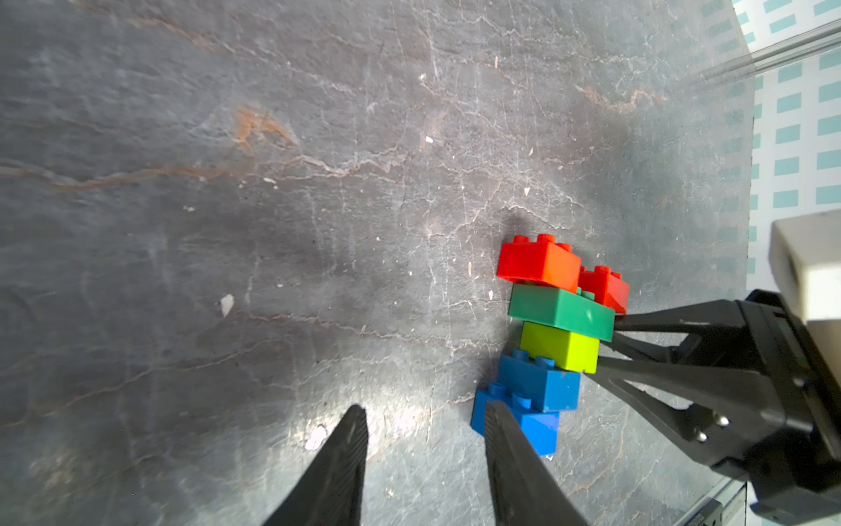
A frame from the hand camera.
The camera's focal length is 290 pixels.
need width of the green brick at (547, 305)
Answer in centimetres. Just the number.

1.9

If you measured the blue brick at (530, 377) with a tape, what would you get along its longest side? Answer in centimetres. Just the number.

4.4

